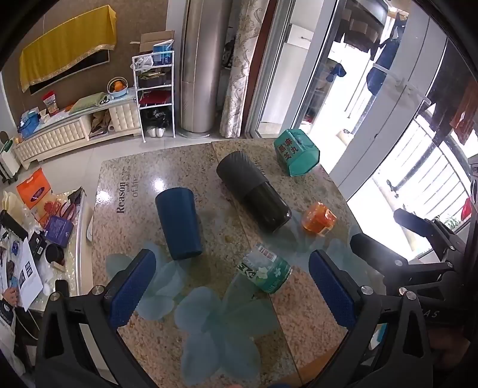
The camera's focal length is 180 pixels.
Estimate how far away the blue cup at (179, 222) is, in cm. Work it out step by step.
Actual span ≈ 6.6 cm
Edges: (161, 227), (198, 219)
Span in the image = √((198 − 161)² + (227 − 219)²) = 38 px
Depth = focal length × actual span / span in the image = 180 × 6.6 / 38 = 31.3 cm
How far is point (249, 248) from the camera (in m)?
0.349
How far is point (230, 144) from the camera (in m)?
0.519
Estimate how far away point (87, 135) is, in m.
1.329
